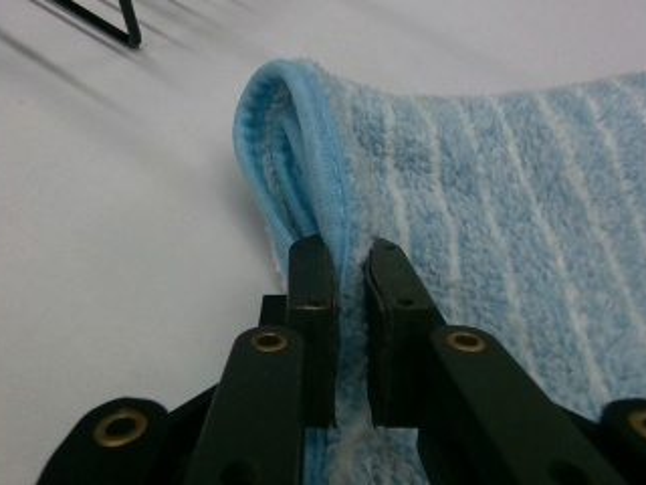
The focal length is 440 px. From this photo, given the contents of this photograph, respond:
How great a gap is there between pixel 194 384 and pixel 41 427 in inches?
1.41

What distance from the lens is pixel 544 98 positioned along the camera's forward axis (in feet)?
0.575

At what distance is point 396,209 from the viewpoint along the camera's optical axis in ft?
0.430

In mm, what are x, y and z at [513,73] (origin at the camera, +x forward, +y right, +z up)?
(187, 80, 71)

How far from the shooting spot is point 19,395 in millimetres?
102

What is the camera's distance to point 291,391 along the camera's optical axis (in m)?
0.057

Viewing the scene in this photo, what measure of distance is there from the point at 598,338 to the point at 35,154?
16.9 centimetres

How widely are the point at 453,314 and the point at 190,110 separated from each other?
0.363ft

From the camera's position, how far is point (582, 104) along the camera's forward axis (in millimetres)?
173

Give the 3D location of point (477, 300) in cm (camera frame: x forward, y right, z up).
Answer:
(11.5, 4.0, -1.5)

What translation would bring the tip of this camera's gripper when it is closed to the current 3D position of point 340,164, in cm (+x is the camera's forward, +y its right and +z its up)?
(-1.1, 0.0, 2.4)

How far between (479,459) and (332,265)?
0.153 ft

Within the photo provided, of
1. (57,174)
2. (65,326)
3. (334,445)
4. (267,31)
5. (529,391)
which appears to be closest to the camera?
(529,391)

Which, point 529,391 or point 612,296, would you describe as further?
point 612,296

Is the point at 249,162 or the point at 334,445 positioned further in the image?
the point at 249,162

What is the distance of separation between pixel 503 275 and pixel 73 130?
14.1cm

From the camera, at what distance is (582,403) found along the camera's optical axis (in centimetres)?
9.9

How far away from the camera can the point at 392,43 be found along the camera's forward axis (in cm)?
18.6

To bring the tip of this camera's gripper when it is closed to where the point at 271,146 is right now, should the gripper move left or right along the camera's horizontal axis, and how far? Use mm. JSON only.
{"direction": "left", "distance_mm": 18}

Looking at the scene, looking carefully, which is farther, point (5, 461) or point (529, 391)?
point (5, 461)

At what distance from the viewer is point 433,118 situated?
0.533 ft

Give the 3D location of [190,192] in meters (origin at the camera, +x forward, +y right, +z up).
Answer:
(0.137, -0.042, 0.016)

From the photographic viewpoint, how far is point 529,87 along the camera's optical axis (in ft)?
0.602

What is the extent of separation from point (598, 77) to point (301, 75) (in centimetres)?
15.6

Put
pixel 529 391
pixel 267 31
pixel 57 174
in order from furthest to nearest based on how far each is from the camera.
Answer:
pixel 267 31 → pixel 57 174 → pixel 529 391

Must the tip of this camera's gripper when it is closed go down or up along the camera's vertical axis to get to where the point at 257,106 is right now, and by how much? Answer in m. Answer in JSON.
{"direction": "up", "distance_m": 0.043}

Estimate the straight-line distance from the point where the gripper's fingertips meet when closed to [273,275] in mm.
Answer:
21
